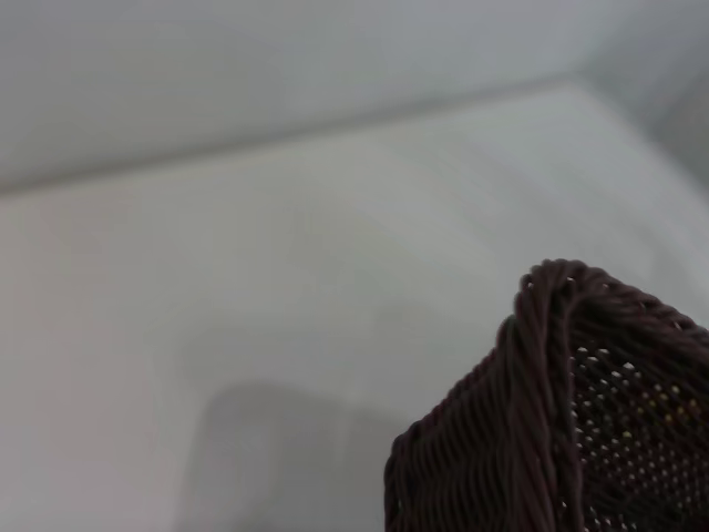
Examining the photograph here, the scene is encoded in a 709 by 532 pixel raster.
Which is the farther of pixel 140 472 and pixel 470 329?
pixel 470 329

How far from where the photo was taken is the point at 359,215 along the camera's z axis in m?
0.43

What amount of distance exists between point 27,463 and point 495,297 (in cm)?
28.3

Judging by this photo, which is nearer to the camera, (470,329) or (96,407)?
(96,407)

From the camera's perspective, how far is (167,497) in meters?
0.28

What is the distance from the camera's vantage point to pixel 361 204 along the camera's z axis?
0.44 meters

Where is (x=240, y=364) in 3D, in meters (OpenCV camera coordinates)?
(-0.053, 0.047, 0.335)

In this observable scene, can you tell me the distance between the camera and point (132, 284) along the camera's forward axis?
340 millimetres

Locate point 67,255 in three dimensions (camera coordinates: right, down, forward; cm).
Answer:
(-13.9, -0.7, 33.7)

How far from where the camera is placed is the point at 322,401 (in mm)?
340

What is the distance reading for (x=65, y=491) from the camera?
0.891ft

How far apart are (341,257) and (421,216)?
0.08m

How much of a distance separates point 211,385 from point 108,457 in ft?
0.18

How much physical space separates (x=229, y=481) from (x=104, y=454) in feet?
0.18

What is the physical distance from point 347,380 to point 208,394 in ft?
0.24

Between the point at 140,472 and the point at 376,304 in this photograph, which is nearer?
the point at 140,472

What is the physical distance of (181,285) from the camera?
13.82 inches

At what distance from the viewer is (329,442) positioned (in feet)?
1.07

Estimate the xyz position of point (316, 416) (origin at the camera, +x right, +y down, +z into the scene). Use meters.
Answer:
(-0.015, 0.073, 0.333)

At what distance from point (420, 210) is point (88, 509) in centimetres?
27.9

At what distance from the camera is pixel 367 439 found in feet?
1.10
